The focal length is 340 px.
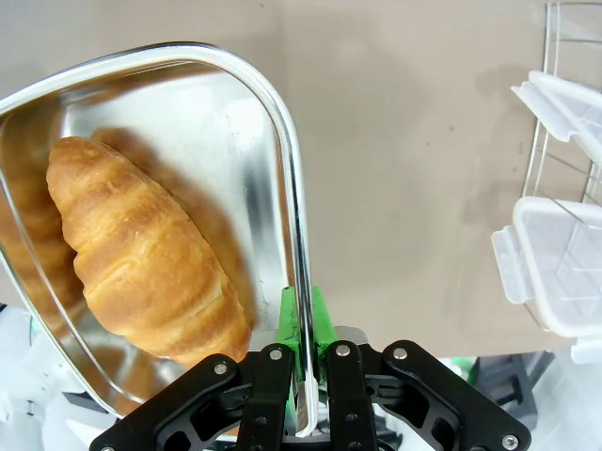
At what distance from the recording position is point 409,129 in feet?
0.93

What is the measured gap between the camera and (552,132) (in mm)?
155

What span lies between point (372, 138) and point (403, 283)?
16.2 cm

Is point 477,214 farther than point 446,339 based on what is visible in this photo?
No

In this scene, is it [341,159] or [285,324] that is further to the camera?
[341,159]

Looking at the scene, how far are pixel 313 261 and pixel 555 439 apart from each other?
2.04m

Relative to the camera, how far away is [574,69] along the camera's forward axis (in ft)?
0.76

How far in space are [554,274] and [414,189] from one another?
0.15 meters

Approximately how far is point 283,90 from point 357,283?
0.692 feet

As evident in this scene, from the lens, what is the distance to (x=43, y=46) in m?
0.25

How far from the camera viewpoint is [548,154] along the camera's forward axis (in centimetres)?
27.7

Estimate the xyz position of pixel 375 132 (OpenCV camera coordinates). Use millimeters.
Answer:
(65, -87, 287)

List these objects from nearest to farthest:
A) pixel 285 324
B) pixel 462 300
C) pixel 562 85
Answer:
pixel 285 324 < pixel 562 85 < pixel 462 300

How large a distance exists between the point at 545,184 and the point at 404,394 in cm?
31.5

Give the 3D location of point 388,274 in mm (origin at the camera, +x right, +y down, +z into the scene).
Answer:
(92, 45, 356)

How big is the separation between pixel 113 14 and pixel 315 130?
0.742 ft

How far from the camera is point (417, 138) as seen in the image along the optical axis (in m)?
0.29

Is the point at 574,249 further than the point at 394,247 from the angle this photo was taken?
No

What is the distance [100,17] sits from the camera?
0.24 meters

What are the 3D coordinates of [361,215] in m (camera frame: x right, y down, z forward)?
(0.057, -0.016, 0.326)

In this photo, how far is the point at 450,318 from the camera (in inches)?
15.03

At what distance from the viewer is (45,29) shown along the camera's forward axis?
239mm

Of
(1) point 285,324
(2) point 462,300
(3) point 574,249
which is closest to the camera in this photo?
(1) point 285,324
